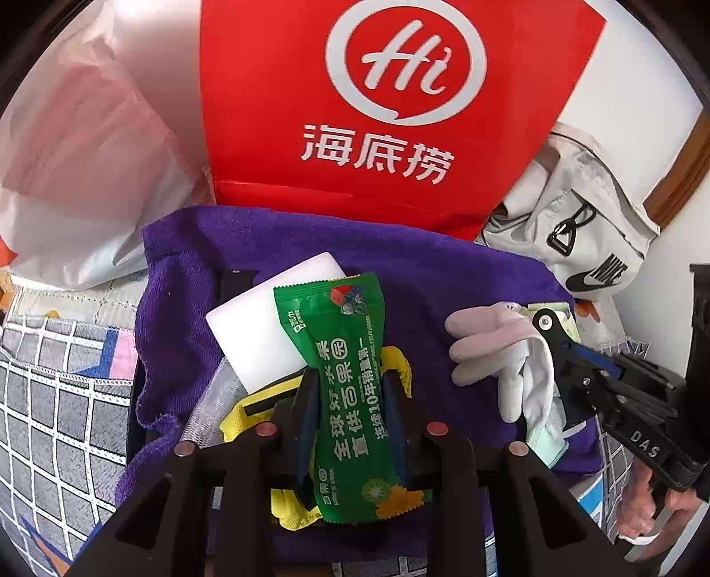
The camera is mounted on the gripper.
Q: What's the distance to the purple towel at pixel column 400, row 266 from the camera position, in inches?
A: roughly 8 inches
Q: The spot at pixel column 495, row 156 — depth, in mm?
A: roughly 145 millimetres
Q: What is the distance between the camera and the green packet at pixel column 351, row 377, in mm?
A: roughly 121 millimetres
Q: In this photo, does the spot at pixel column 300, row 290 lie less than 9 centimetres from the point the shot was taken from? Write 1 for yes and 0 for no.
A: 0
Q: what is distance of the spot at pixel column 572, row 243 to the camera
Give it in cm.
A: roughly 20 centimetres
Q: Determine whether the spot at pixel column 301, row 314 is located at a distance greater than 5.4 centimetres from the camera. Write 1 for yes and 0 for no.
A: 1
